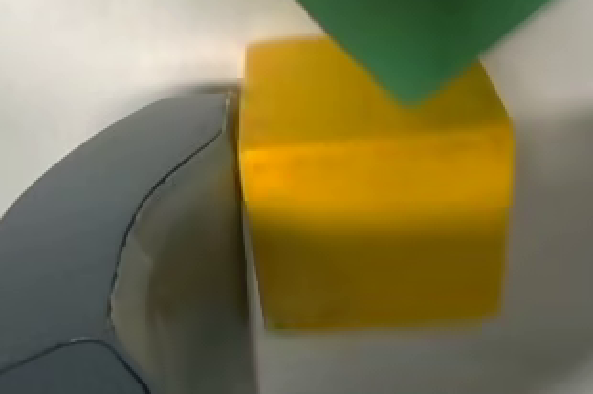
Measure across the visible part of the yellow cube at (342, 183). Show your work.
Physical size ~ 3.9 cm
Opposite edges: (241, 183), (511, 183)
Size in the image = 511 - 241 = 270 px
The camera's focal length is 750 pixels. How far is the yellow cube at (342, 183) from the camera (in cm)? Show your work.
Distance from the camera = focal length * physical size / size in the image = 750 * 3.9 / 270 = 10.8 cm
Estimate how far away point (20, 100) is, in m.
0.153
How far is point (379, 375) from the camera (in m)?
0.194
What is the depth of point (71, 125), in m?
0.156
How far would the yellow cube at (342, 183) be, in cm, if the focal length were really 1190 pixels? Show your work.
Distance from the camera = focal length * physical size / size in the image = 1190 * 3.9 / 270 = 17.2 cm
